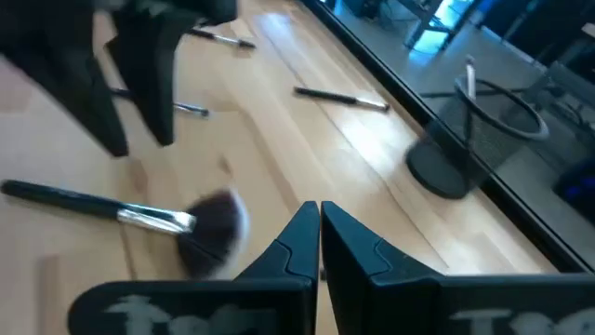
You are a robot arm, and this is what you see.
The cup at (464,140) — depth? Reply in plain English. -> I'd estimate 0.282 meters.
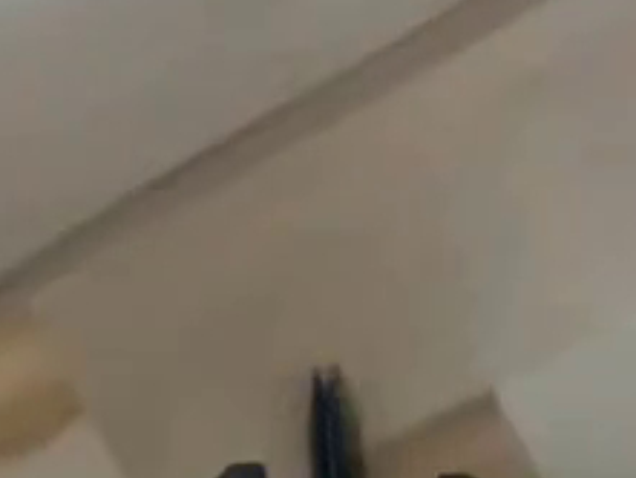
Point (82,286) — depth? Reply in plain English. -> I'd estimate 0.132 meters.
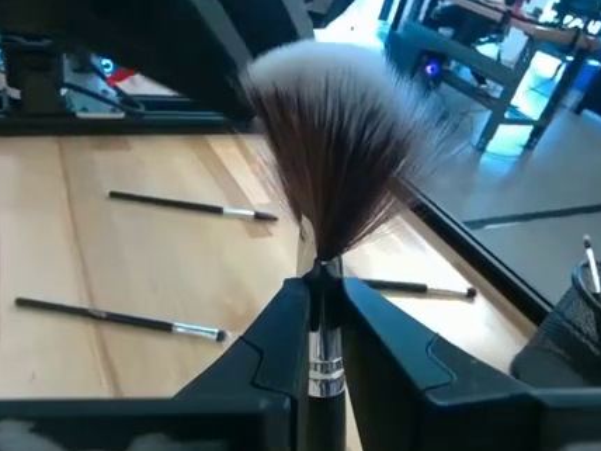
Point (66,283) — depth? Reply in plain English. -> I'd estimate 0.317 meters.
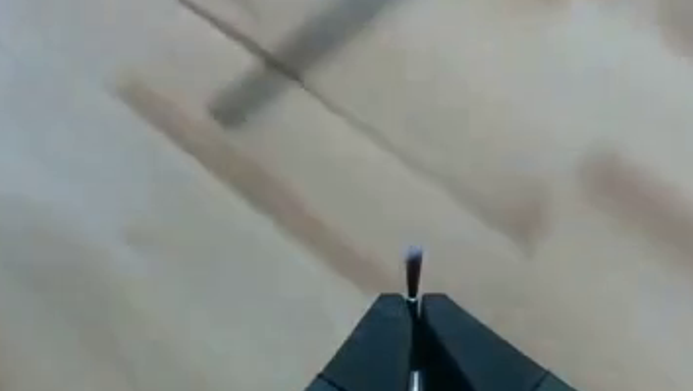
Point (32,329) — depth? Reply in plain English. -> I'd estimate 0.217 meters.
